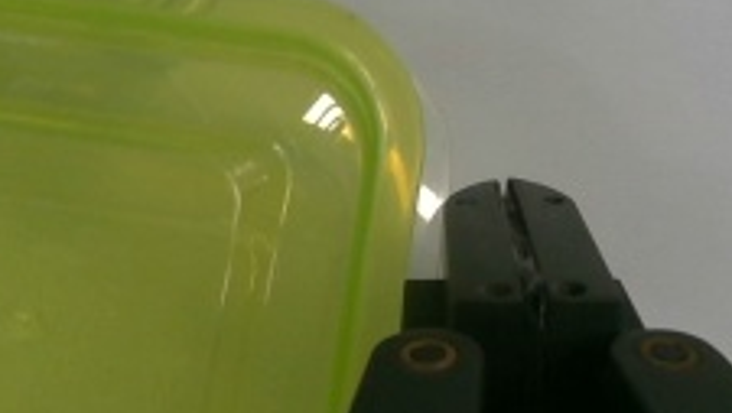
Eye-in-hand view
> What's the camera depth reading for the container seen at [50, 284]? [cm] Digits only. If it isn't there, say "N/A".
14.7
